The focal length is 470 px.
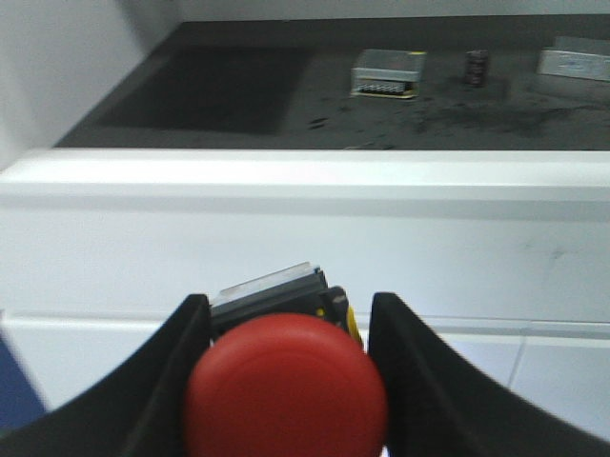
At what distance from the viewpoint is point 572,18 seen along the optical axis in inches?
42.45

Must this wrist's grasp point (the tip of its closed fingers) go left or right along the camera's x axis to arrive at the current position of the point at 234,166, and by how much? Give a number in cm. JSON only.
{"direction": "left", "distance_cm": 6.6}

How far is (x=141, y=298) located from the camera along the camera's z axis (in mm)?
610

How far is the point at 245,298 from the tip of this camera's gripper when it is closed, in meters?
0.015

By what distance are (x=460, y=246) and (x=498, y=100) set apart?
287mm

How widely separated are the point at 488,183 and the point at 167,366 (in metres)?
0.445

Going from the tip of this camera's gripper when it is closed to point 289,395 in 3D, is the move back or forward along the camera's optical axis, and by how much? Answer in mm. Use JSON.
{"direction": "back", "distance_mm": 36}

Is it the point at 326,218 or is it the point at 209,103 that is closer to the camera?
the point at 326,218

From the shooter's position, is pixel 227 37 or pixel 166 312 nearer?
pixel 166 312

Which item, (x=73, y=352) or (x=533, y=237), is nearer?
(x=533, y=237)

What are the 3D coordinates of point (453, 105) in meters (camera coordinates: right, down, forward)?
(0.227, -0.147, 0.679)

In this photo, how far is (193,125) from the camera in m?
0.655

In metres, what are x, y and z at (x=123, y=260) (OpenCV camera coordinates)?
(-0.208, 0.065, 0.573)

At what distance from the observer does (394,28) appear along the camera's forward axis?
1054 millimetres

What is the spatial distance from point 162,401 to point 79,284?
584mm

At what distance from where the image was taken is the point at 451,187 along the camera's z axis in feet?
1.550

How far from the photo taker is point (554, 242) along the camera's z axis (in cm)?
50.9

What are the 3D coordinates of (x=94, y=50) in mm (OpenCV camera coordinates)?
(-310, -243, 736)

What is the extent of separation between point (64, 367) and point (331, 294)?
64.9cm

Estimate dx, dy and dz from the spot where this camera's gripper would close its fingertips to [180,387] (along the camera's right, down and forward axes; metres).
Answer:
(-0.022, 0.004, -0.030)

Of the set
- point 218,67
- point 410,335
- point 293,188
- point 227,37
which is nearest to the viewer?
point 410,335

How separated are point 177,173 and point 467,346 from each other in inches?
14.16

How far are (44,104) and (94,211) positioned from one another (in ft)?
0.589

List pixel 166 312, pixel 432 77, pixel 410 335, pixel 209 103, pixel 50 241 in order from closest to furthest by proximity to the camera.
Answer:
pixel 410 335 → pixel 50 241 → pixel 166 312 → pixel 209 103 → pixel 432 77

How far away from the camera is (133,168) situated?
1.715 ft

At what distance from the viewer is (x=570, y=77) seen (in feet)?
2.486

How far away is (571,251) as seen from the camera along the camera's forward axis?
0.516 meters
